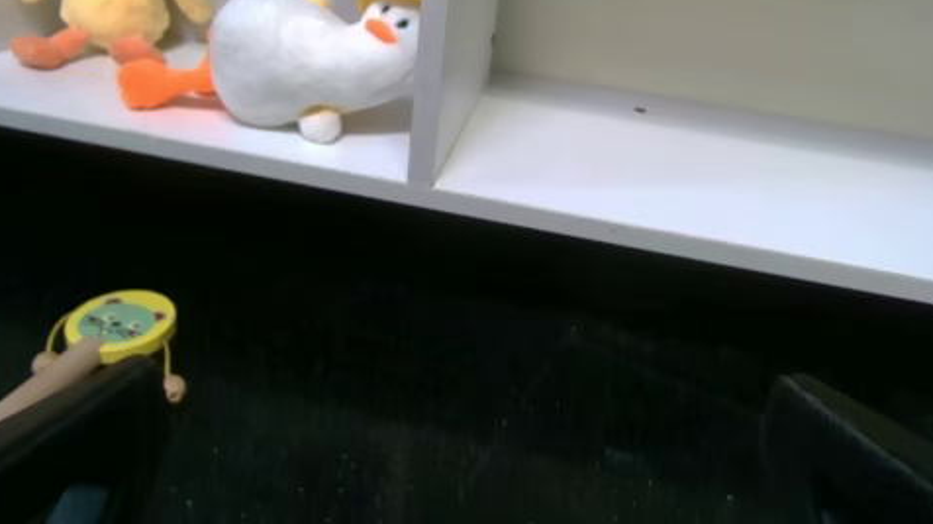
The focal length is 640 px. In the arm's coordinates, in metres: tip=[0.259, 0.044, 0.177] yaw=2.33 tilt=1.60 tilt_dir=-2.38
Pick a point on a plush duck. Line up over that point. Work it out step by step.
Plush duck: pixel (300, 65)
Where the gripper would land: below the picture
Gap right in the picture ≈ -0.092 m
Gap up in the picture ≈ 0.247 m
Picture right, in the arm's axes = (cos(yaw), sin(yaw)) = (cos(2.33), sin(2.33)) = (-0.688, 0.725)
Picture up, in the arm's axes = (-sin(yaw), cos(yaw)) = (-0.725, -0.688)
Move = gap right · picture right + gap up · picture up = -0.092 · (-0.688, 0.725) + 0.247 · (-0.725, -0.688) = (-0.116, -0.237) m
Goal = tip + move = (0.259, 0.044) + (-0.116, -0.237) = (0.143, -0.193) m
Length of the move = √((-0.116)² + (-0.237)²) = 0.264 m
Lined up before moving (within 0.02 m)? 0.264 ≥ 0.02, so no
